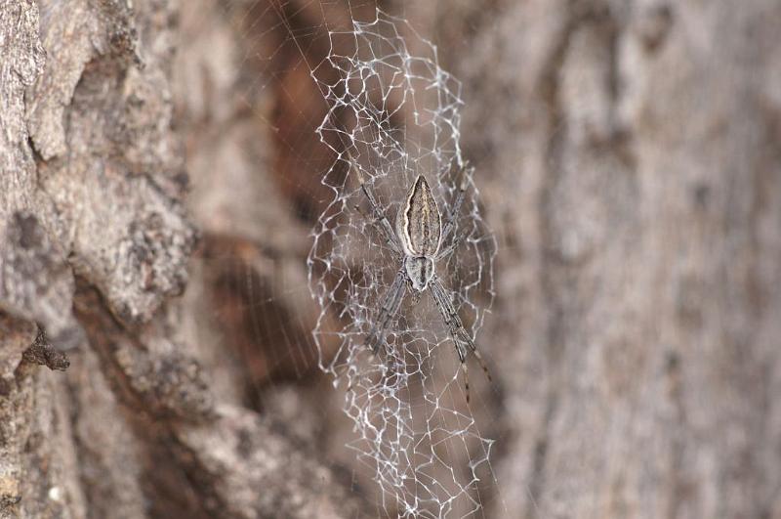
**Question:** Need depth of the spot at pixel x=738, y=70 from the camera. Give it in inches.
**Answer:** I'd say 3.0 in.

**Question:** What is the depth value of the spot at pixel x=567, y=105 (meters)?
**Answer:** Somewhere near 0.070 m.

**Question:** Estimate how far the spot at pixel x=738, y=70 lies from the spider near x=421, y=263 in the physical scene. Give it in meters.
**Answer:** Straight line: 0.028 m.

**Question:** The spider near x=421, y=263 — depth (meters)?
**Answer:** Maybe 0.068 m.

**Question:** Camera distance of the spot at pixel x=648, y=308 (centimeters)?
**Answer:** It's about 7.2 cm away.

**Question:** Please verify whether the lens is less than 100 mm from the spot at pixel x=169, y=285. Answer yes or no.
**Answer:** Yes.

